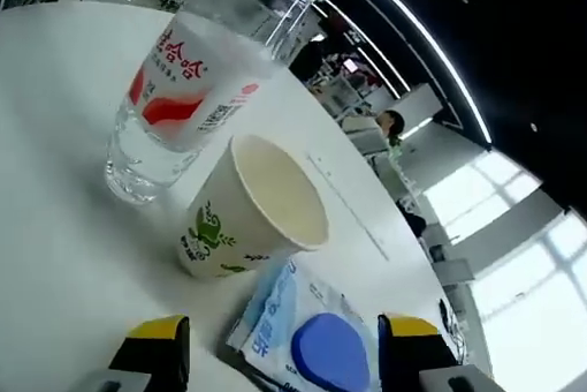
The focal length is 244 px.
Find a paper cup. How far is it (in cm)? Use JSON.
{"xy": [255, 207], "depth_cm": 10.2}
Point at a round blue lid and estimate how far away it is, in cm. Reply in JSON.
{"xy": [313, 348], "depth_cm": 17.8}
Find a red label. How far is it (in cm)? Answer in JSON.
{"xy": [179, 87], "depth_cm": 8.6}
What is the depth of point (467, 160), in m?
3.516
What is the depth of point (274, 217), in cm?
15.7
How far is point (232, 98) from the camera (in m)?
0.098
